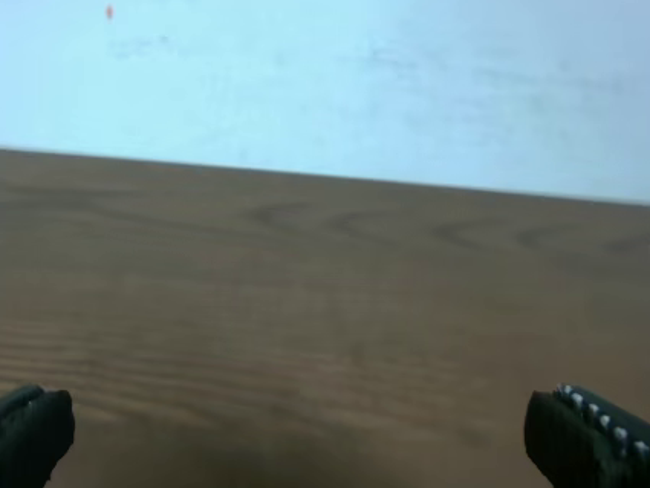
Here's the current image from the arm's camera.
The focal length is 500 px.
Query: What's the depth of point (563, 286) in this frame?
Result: 49.1 centimeters
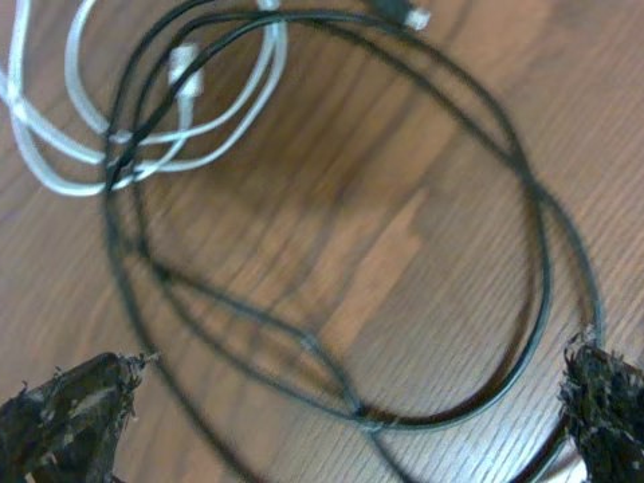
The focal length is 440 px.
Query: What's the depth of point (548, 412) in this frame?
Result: 19.7 centimeters
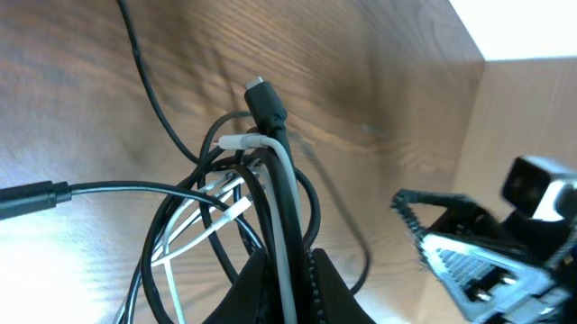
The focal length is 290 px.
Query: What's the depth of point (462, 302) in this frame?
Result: 21.2 centimeters
